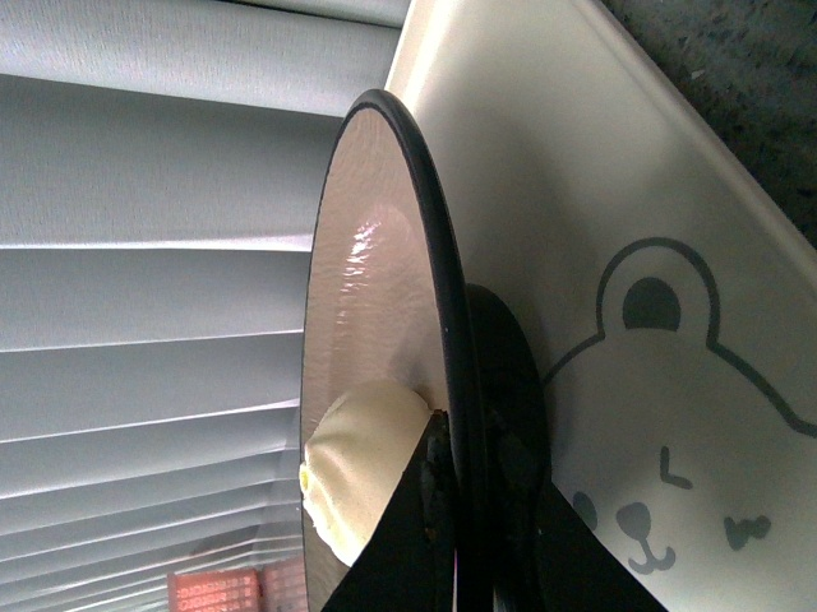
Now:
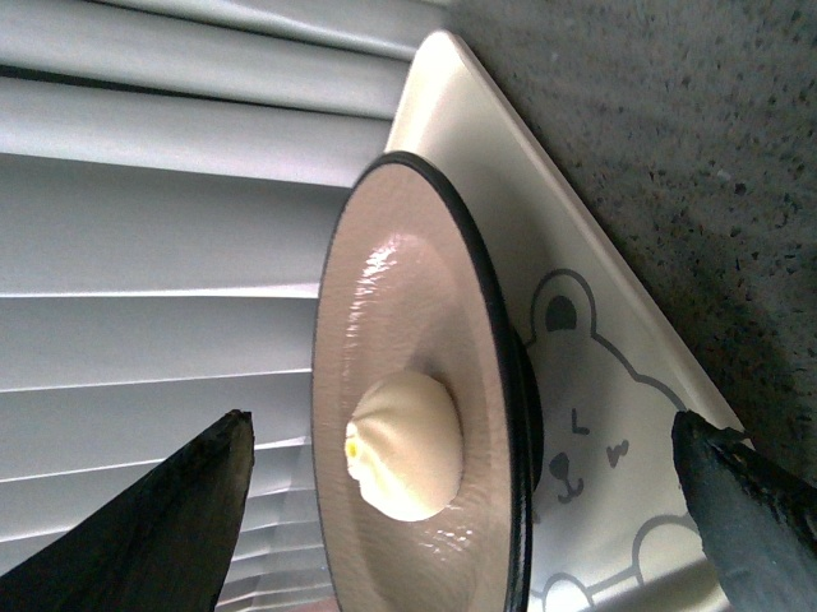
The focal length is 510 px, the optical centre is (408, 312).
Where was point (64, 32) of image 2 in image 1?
out of view
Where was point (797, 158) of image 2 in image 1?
out of view
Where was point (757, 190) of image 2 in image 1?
out of view
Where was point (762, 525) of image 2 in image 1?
on the gripper
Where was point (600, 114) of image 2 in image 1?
out of view
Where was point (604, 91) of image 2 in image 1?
out of view
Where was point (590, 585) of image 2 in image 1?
out of view
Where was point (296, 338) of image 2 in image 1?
[295, 295]
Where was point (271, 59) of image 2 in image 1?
out of view
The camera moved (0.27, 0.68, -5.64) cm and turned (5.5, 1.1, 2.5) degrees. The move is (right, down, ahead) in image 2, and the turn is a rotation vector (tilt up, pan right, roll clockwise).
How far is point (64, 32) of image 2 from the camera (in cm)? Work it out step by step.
Match in image 1: out of view, so can't triangulate
Depth by eye ≈ 23.5 cm
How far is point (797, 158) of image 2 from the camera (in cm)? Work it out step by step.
Match in image 1: out of view, so can't triangulate
Depth by eye ≈ 10.7 cm
